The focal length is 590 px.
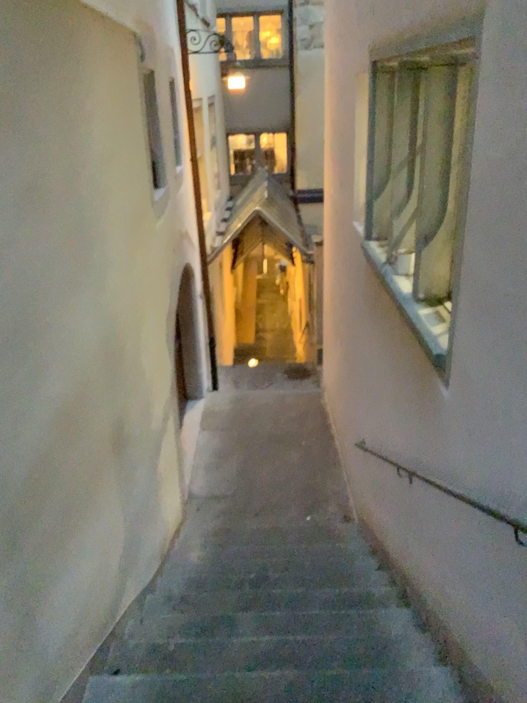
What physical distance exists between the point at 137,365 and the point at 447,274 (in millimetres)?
1897

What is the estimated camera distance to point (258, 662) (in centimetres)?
261

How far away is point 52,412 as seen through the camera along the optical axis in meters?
2.12

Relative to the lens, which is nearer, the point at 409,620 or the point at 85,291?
the point at 85,291

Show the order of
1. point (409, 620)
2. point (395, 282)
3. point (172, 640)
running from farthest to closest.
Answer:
point (395, 282) → point (409, 620) → point (172, 640)

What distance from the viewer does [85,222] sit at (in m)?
2.59

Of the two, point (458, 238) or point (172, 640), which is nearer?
point (458, 238)

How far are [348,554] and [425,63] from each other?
3.30 meters

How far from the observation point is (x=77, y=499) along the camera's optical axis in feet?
7.82

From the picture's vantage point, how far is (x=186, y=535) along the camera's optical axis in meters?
4.99

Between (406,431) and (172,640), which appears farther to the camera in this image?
(406,431)

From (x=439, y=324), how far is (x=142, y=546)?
2.22 m

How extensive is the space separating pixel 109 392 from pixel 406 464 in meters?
1.75

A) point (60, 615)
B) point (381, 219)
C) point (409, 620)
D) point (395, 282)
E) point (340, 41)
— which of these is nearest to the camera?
point (60, 615)

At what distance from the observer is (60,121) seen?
2318 mm

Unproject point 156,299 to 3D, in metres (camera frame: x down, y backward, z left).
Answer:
(-0.34, -4.43, 0.80)

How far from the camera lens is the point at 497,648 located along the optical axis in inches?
82.4

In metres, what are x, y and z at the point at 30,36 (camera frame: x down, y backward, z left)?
(-1.07, -2.03, 0.80)

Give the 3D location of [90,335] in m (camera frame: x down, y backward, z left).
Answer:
(-0.04, -2.63, 0.77)

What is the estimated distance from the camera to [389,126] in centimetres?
384

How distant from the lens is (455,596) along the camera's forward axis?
2.53 meters

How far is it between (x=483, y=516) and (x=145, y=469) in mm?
2190

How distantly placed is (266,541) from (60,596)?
2.80 metres
